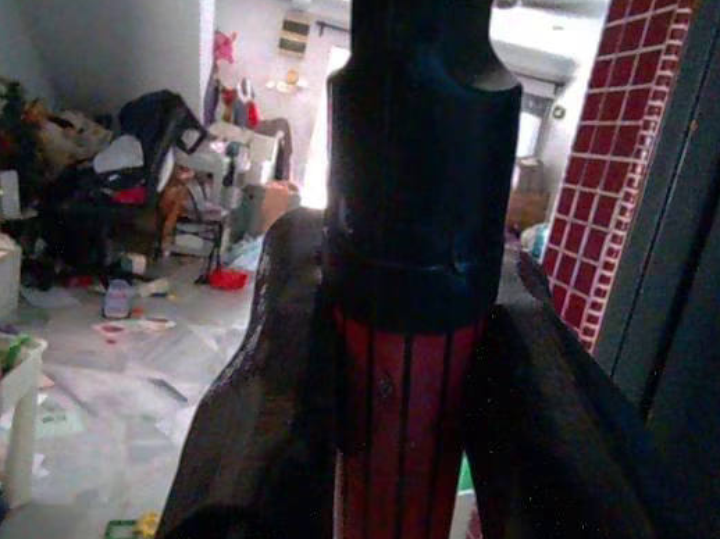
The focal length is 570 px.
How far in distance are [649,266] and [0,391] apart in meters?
1.12

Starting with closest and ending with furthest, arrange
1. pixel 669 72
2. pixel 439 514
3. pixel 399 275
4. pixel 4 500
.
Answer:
pixel 399 275, pixel 439 514, pixel 669 72, pixel 4 500

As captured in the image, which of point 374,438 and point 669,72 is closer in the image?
point 374,438

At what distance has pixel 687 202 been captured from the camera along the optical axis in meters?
0.70

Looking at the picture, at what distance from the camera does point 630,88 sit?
27.29 inches

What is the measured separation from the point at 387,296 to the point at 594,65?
0.83 metres

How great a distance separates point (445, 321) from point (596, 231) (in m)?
0.73

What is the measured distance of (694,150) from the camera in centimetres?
67.4

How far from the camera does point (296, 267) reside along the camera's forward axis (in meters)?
0.08

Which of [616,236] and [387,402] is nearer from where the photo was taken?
[387,402]

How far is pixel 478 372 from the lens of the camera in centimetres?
7.8

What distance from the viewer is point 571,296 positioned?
0.77 meters

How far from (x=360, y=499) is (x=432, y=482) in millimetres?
11

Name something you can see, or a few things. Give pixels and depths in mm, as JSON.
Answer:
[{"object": "red handle", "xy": [396, 463], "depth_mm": 81}]

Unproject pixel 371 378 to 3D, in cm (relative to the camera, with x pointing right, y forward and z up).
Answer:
(0.1, 7.3, -1.4)

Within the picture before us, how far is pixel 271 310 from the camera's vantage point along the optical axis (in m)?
0.07

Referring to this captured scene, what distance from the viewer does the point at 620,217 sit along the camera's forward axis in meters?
0.70

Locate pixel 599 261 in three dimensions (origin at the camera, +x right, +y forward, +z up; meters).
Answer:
(0.308, 0.726, 0.010)
